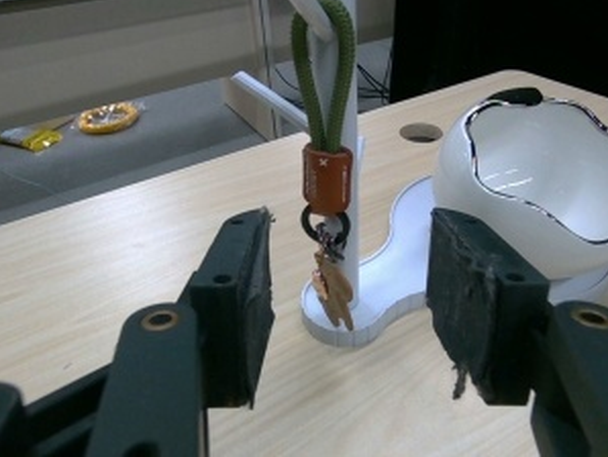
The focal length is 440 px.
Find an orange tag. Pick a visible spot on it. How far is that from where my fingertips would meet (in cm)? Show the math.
Where the fingertips would meet: pixel (354, 241), depth ≈ 11.4 cm
Orange tag: pixel (327, 166), depth ≈ 20.8 cm
Ahead = object depth − fingertip depth = 20.8 − 11.4 = 9.4 cm
Right of the fingertips ≈ -0.4 cm
Down from the fingertips ≈ -2.9 cm
Straight-line distance = √(ahead² + right² + down²) = √(9.4² + (-0.4)² + (-2.9)²) = 9.8 cm
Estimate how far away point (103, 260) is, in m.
0.37
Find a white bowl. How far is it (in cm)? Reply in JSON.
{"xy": [549, 176], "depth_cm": 33.6}
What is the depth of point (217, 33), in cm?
158.5
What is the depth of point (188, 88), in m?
2.47
